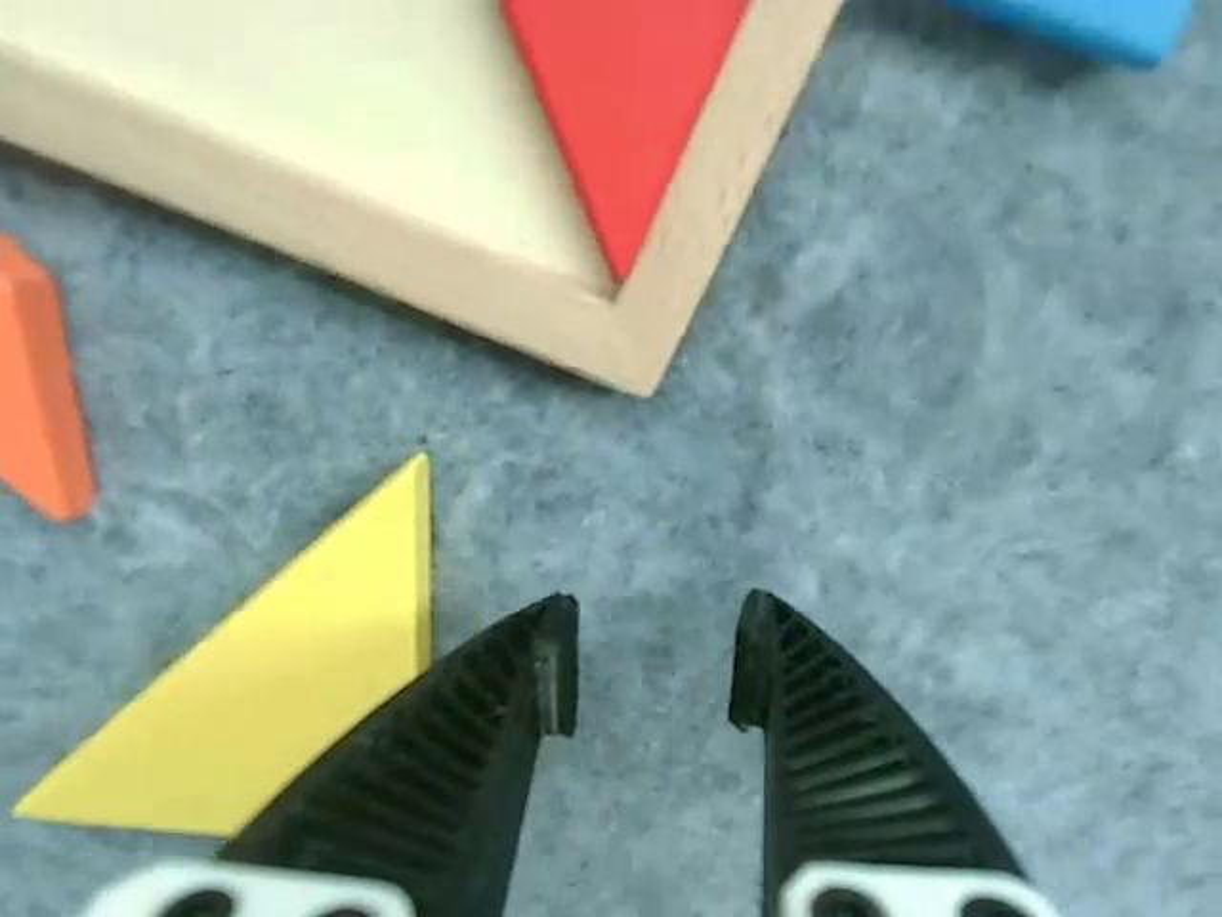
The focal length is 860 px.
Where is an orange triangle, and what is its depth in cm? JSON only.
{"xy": [44, 447], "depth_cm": 11.6}
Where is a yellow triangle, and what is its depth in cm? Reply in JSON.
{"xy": [333, 635], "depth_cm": 12.8}
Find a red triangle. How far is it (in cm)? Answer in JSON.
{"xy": [625, 67], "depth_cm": 9.8}
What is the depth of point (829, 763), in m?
0.091
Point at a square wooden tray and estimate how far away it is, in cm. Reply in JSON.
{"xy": [367, 138], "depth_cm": 10.7}
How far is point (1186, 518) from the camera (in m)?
0.125
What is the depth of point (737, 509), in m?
0.126
